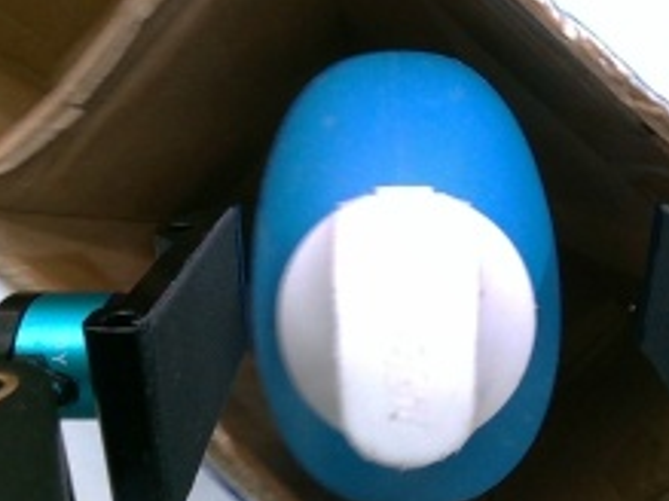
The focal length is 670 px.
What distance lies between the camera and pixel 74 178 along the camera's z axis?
144 millimetres

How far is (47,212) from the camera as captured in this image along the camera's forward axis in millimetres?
144

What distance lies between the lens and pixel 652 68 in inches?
10.55

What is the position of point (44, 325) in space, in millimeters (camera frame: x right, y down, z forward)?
(-35, 9, 83)

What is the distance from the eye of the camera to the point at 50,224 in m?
0.143

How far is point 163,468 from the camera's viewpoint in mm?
78

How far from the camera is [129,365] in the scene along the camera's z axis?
0.074 meters

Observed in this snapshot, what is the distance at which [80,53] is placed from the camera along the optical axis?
11.09 inches

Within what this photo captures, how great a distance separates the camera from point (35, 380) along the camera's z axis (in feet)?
0.230

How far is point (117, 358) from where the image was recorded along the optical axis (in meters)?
0.074
